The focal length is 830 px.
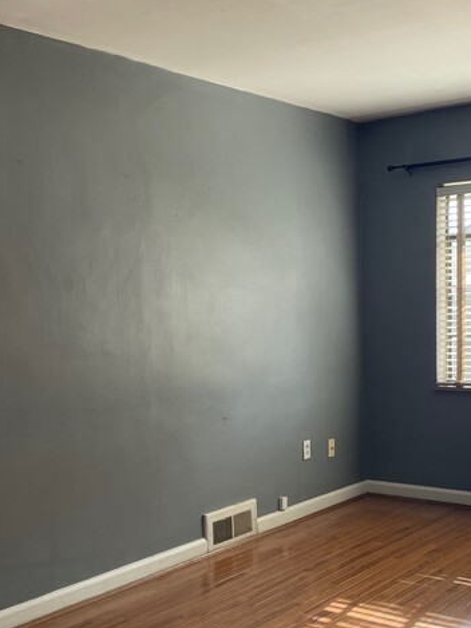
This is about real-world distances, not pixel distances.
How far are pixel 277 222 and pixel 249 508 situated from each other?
70.1 inches

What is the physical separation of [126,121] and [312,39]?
100 cm

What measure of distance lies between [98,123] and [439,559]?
284 cm

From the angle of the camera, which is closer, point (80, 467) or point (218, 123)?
point (80, 467)

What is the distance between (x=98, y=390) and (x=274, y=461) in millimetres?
1521

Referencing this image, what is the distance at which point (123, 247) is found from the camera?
14.1 ft

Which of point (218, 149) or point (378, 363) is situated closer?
point (218, 149)

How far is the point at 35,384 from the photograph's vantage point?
3.84 metres

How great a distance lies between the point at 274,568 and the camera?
14.3ft

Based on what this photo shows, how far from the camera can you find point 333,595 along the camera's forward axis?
3.89 meters

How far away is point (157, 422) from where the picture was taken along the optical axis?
4.42 m

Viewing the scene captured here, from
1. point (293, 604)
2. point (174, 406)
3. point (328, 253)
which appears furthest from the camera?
point (328, 253)

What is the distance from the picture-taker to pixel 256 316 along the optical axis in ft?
16.8

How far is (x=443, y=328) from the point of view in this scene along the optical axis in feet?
18.6

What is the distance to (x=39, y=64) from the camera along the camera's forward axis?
13.0ft

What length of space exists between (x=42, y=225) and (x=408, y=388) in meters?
2.95

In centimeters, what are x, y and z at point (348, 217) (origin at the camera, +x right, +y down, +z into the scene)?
(80, -67, 595)

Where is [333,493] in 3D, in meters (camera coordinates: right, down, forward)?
(0.68, 1.25, 5.69)

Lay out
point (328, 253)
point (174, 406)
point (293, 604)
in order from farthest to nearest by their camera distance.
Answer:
point (328, 253)
point (174, 406)
point (293, 604)

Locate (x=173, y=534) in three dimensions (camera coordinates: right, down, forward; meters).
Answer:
(-0.34, 1.20, 4.47)

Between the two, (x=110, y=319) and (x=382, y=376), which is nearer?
(x=110, y=319)

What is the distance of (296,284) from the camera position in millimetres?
5448

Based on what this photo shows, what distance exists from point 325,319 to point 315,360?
309mm
